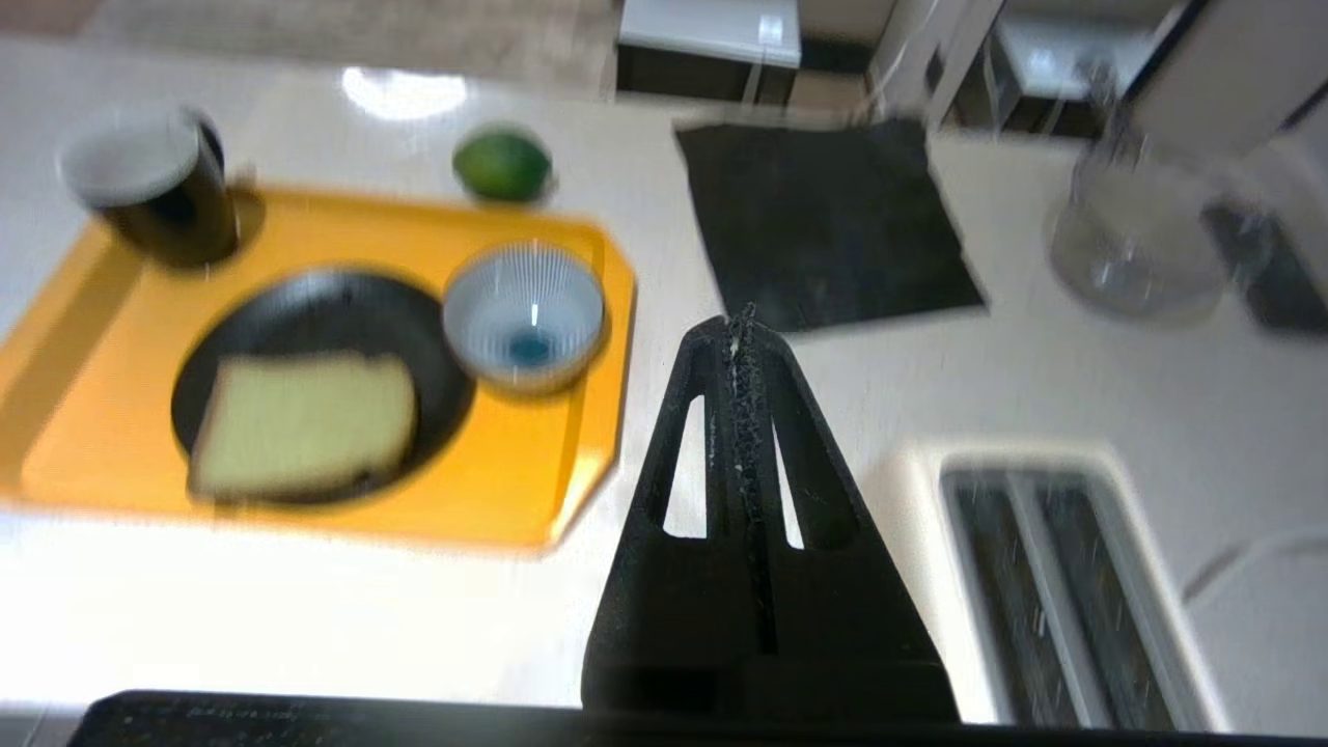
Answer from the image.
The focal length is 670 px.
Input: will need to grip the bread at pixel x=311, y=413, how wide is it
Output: Roughly 136 millimetres.
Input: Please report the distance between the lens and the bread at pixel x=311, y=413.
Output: Roughly 453 millimetres.
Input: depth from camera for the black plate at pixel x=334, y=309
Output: Roughly 514 millimetres.
